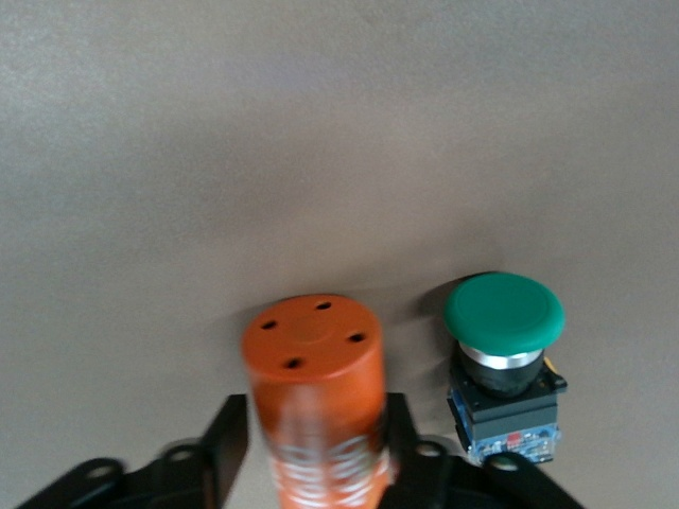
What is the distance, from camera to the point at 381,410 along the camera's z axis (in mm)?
137

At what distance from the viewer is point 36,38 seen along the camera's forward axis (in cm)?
10.8

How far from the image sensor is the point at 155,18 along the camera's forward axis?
108 millimetres

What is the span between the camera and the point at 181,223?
13.4cm

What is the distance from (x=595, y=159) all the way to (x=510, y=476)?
4.06 inches

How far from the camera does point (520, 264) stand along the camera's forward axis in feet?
0.50

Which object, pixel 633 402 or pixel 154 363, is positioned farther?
pixel 633 402

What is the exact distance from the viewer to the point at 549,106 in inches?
4.99

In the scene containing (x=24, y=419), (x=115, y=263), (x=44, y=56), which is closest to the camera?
(x=44, y=56)

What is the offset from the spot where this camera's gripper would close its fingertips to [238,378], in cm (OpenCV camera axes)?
(-3.2, -1.4, 0.1)

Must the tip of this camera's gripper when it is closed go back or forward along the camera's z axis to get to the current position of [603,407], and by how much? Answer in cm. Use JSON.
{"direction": "forward", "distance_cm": 2.8}

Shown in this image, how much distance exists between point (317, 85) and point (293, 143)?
0.02m

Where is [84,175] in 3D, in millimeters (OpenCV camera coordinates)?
(-79, -25, 124)

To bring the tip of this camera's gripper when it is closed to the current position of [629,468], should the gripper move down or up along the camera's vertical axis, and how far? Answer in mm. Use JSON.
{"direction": "down", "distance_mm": 48}

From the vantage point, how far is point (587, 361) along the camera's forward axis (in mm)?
178

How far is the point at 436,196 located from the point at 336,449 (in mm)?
87

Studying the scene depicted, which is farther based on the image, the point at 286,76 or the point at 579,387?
the point at 579,387

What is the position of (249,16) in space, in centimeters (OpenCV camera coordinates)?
(-2.5, -6.5, 10.9)

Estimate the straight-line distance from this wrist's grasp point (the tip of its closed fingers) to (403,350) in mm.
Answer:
43

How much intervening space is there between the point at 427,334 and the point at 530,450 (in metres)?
0.06

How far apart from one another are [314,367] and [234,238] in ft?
0.17

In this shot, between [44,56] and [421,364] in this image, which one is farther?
[421,364]

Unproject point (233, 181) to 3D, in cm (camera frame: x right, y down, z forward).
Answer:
(-3.4, -2.4, 12.9)

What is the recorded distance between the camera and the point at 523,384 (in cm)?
14.3

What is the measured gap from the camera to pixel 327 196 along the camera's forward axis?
0.13 m

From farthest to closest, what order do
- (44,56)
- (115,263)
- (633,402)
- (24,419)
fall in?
(633,402) → (24,419) → (115,263) → (44,56)

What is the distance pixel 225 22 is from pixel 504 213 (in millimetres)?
105
